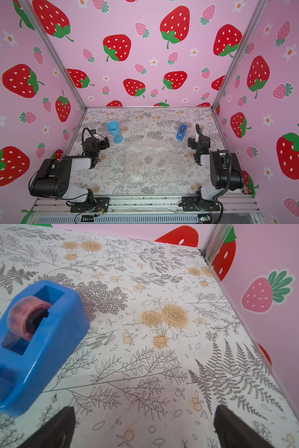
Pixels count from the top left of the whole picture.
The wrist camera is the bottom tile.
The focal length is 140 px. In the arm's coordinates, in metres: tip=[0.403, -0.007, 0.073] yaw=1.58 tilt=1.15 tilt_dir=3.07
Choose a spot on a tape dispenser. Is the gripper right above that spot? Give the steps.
Tape dispenser: pixel (29, 345)
Going straight down, the gripper lands at: (134, 428)
Gap right in the picture ≈ -0.099 m
Gap up in the picture ≈ 0.050 m
Picture right, in the arm's axes = (cos(yaw), sin(yaw)) = (cos(1.58), sin(1.58)) = (-0.009, 1.000)
Picture up, in the arm's axes = (-sin(yaw), cos(yaw)) = (-1.000, -0.009)
Move = gap right × picture right + gap up × picture up = -0.099 × (-0.009, 1.000) + 0.050 × (-1.000, -0.009) = (-0.049, -0.099) m
New position = tip + move = (0.403, -0.007) + (-0.049, -0.099) = (0.354, -0.106) m
Length of the move = √((-0.049)² + (-0.099)²) = 0.110 m
Lined up (within 0.02 m)? 0.110 ≥ 0.02, so no
